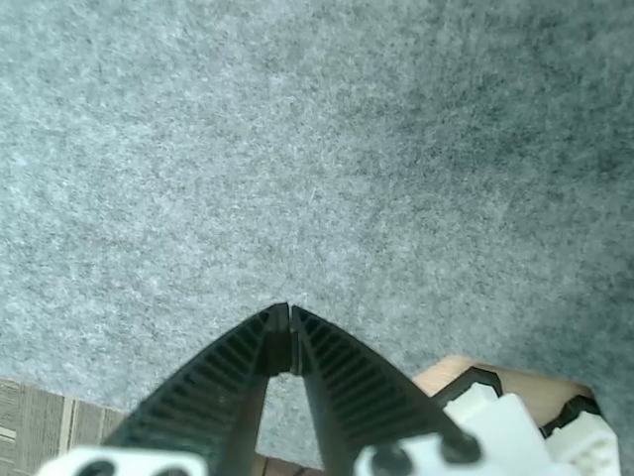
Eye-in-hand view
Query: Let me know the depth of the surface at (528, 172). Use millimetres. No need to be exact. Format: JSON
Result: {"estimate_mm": 195}
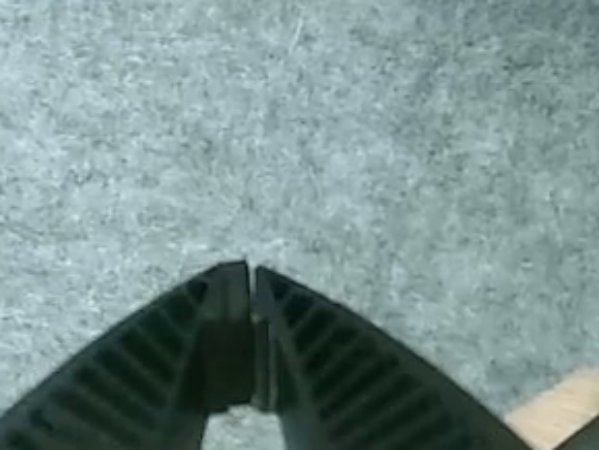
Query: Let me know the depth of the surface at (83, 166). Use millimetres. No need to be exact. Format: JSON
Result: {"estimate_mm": 221}
